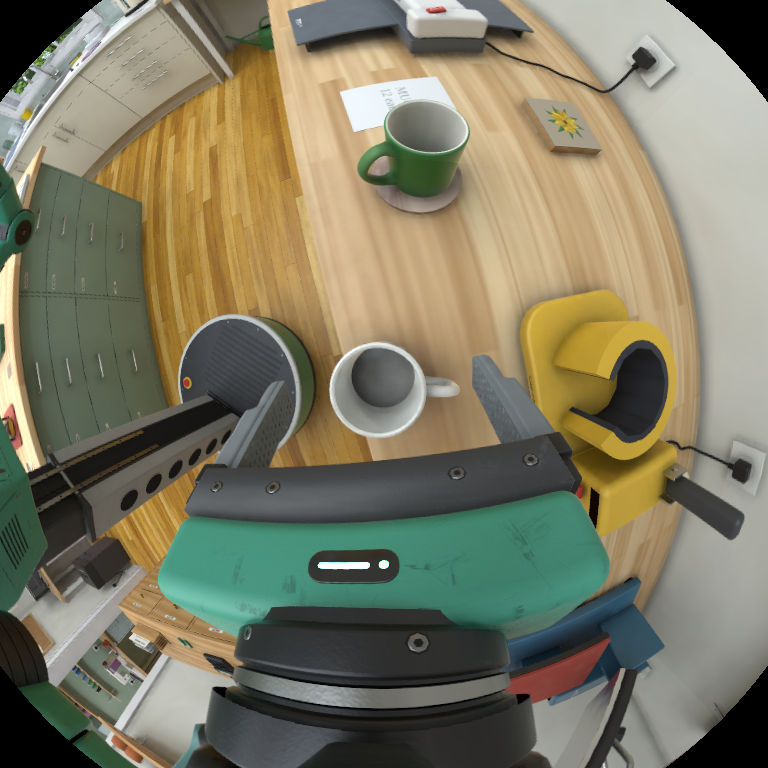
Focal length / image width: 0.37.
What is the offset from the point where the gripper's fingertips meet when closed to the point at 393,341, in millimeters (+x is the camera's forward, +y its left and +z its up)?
(156, -14, 47)

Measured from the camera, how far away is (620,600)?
0.349 meters

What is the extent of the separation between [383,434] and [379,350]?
0.113 meters

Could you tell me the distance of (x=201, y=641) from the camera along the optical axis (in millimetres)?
587

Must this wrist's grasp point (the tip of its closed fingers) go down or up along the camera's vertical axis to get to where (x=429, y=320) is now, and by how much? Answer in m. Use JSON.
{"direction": "up", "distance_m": 0.071}

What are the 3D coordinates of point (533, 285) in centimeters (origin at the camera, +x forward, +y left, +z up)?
(30.2, -18.1, 11.9)

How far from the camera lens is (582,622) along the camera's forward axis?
0.359 meters

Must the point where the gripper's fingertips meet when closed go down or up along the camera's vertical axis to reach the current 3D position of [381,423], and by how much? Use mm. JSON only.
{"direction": "down", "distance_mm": 38}

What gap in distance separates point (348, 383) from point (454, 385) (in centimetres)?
11.3

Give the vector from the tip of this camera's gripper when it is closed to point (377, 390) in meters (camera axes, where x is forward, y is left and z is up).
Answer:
(0.162, 0.004, -0.008)

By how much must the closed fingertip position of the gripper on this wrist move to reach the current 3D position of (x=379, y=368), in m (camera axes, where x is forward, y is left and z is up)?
(0.158, 0.002, 0.017)

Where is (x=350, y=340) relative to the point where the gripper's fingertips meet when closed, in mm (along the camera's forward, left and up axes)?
(158, 35, 49)

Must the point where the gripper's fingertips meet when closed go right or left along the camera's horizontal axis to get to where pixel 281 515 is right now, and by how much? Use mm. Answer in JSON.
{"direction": "left", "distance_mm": 23}

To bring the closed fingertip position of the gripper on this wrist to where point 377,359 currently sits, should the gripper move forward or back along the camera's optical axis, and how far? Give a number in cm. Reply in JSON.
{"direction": "forward", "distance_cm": 15.6}

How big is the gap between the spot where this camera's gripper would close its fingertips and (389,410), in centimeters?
15.2

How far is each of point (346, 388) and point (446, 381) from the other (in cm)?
10.2

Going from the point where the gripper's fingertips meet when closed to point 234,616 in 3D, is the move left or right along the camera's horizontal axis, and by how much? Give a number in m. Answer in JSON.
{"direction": "left", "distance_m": 0.029}

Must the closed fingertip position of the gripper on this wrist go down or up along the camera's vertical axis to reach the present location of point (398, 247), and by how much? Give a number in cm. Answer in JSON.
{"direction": "up", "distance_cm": 15.6}

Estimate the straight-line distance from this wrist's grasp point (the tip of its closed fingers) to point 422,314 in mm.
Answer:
175

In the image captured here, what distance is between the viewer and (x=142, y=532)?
1501mm
